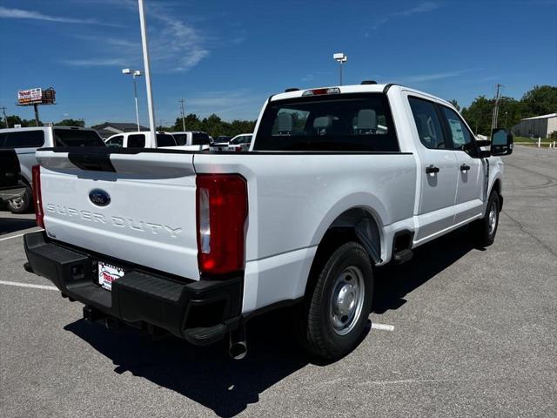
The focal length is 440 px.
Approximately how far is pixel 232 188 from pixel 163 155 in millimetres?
425

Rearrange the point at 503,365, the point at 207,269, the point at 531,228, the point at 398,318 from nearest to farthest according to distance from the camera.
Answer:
1. the point at 207,269
2. the point at 503,365
3. the point at 398,318
4. the point at 531,228

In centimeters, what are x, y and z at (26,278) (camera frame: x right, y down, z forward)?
(-305, 84, 538)

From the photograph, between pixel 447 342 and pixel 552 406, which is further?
pixel 447 342

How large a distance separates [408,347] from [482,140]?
3483 mm

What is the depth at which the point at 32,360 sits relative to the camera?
335 centimetres

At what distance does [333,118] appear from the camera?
447 centimetres

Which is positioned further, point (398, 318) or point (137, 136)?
point (137, 136)

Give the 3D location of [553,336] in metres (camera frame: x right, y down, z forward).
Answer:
(2.20, 1.02, 3.56)

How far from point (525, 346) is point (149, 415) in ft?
9.13

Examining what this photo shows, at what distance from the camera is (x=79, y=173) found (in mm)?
2943

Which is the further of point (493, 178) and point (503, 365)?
point (493, 178)

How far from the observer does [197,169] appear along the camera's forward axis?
220 cm

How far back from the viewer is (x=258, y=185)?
7.55 feet

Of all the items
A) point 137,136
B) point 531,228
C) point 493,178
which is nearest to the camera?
point 493,178

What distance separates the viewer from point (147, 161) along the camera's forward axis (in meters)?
2.39

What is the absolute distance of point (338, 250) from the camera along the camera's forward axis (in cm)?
304

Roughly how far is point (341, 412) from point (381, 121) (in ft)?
8.55

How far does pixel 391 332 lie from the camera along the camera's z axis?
12.2 ft

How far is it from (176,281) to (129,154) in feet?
2.46

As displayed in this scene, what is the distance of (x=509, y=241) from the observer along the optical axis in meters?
6.83

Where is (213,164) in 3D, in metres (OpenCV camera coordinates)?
(-0.31, -0.22, 2.15)

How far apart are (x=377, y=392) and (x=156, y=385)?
1465 mm
